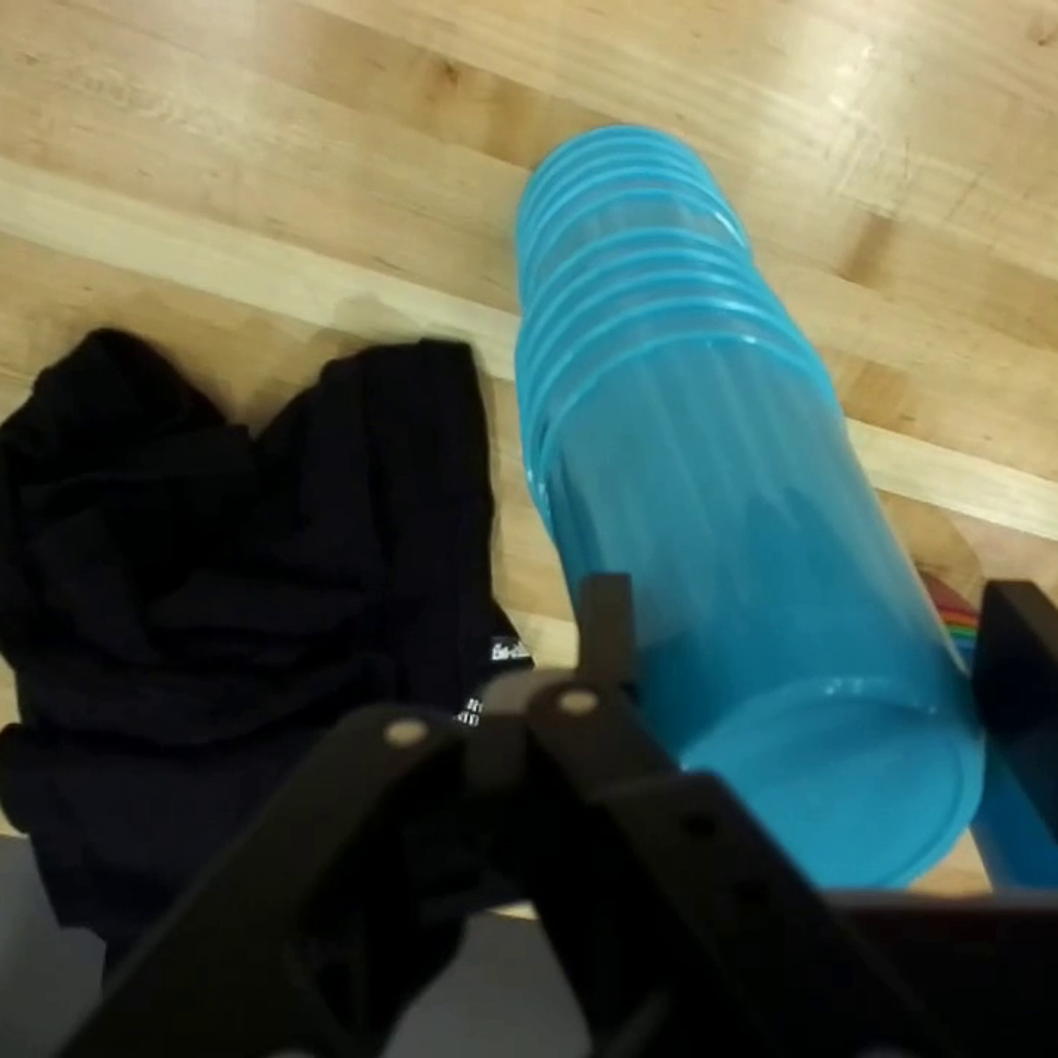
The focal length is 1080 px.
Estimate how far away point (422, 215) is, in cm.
37.5
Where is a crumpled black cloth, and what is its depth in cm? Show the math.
Pixel: (266, 573)
Opposite edges: (6, 662), (491, 577)
Size in the image = sqrt((491 - 6)^2 + (662 - 577)^2) = 492 px
True size ≈ 16.7 cm
Depth = focal length * true size / size in the image = 1080 * 16.7 / 492 = 36.7 cm
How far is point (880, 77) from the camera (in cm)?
36.4
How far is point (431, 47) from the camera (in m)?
0.346
